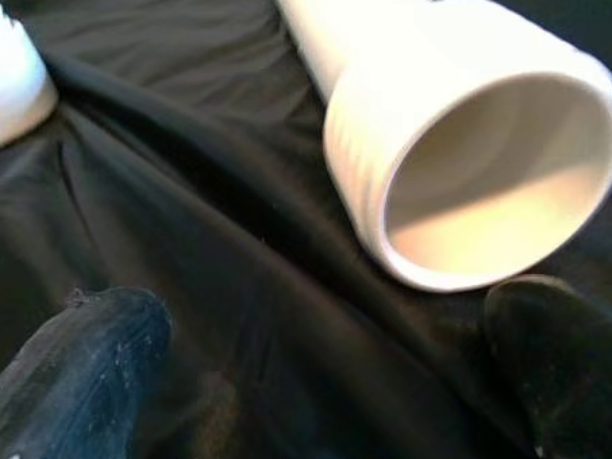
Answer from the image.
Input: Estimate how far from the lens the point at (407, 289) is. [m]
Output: 0.118
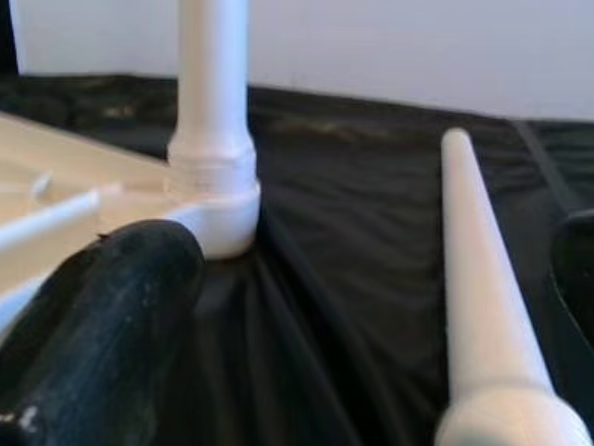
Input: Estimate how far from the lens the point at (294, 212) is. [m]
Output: 0.386
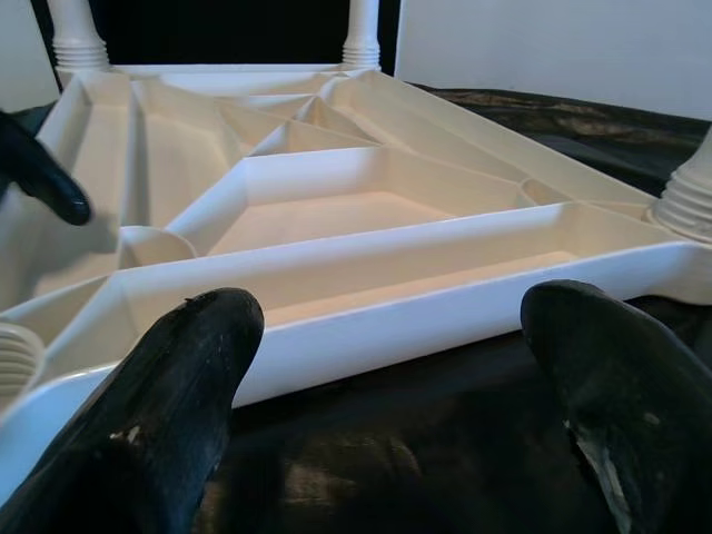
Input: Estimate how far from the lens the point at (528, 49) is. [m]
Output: 0.647
